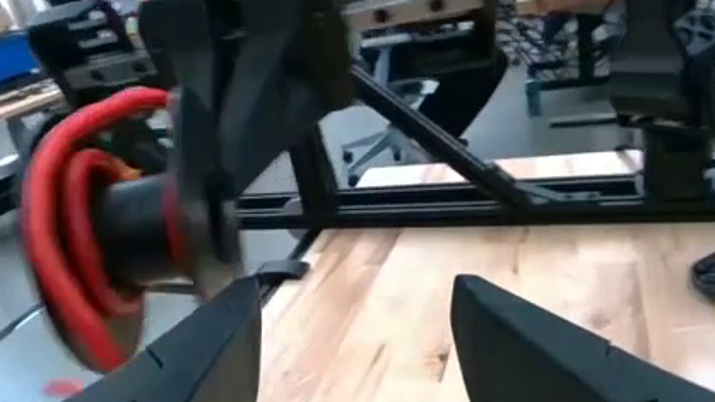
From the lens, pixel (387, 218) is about 632 mm away.
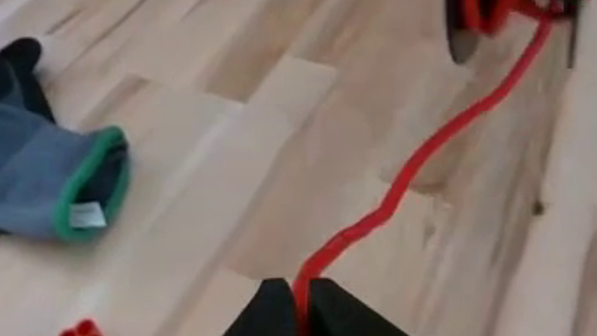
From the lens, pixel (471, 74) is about 363 mm away.
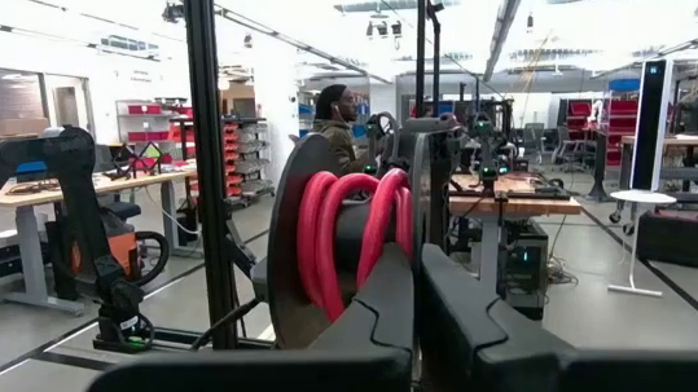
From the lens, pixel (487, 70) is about 5186 mm away.
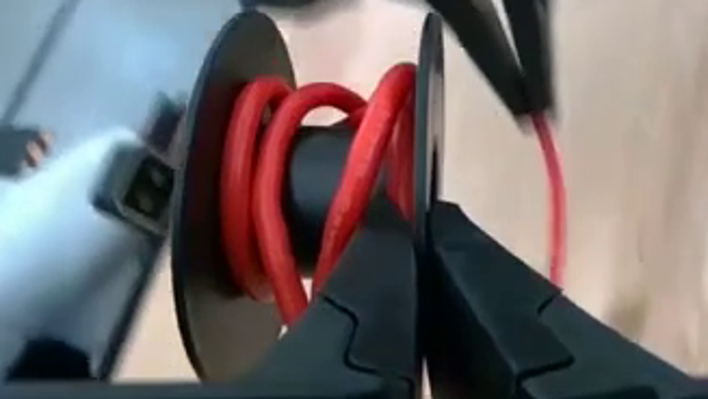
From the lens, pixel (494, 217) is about 346 mm away.
